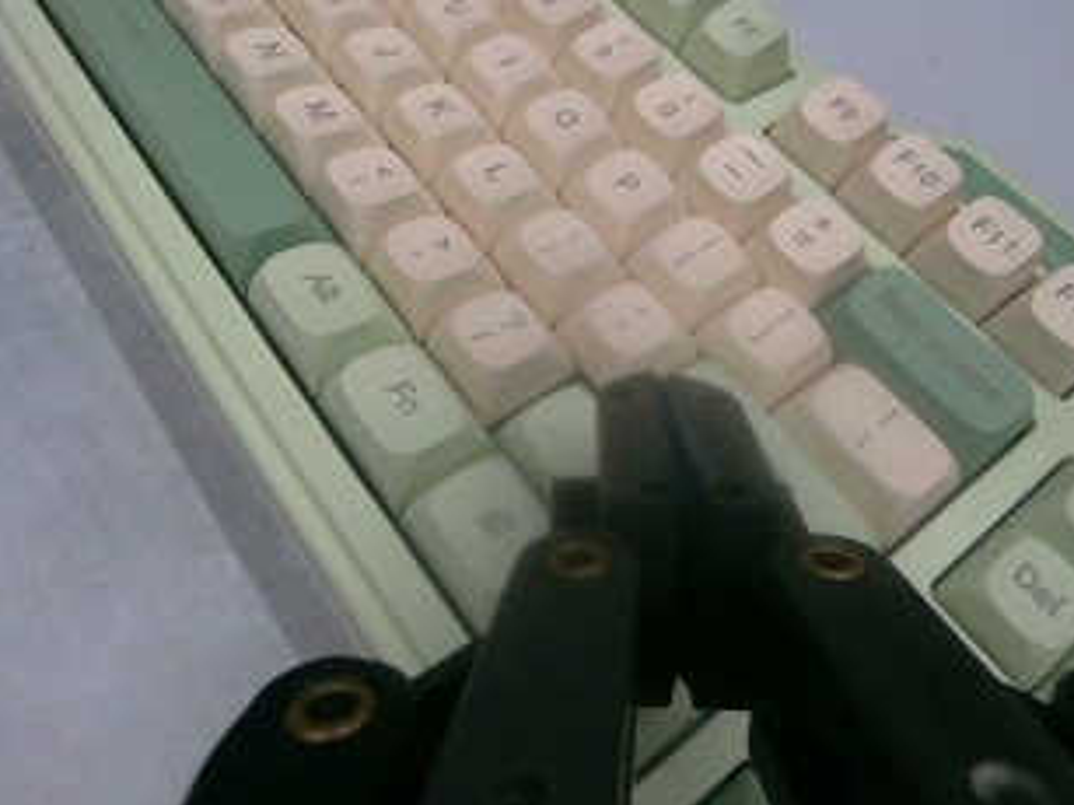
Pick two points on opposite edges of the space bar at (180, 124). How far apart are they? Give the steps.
Actual span ≈ 1.8 cm
Edges: (140, 152), (224, 95)
Span in pixels = √((224 − 140)² + (152 − 95)²) = 102 px
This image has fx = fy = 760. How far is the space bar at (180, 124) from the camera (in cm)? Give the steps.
Depth = focal length × actual span ÷ span in pixels = 760 × 1.8 ÷ 102 = 13.4 cm
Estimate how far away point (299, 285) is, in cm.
11.7
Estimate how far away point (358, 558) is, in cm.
10.5
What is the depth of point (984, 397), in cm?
12.1
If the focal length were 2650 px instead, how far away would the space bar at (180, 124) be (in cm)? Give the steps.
Depth = focal length × actual span ÷ span in pixels = 2650 × 1.8 ÷ 102 = 46.8 cm
